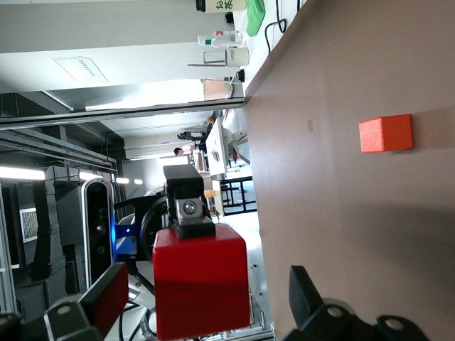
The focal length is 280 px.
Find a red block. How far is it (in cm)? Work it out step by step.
Pixel: (200, 280)
Endpoints: (154, 285), (247, 277)
Size in the image = √((247 - 154)² + (285 - 277)²) = 93 px
Actual size ≈ 4.9 cm
Distance = focal length · actual size / size in the image = 280 · 4.9 / 93 = 14.8 cm
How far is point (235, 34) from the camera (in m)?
1.30
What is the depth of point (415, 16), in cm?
36.9
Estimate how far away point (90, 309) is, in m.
0.11
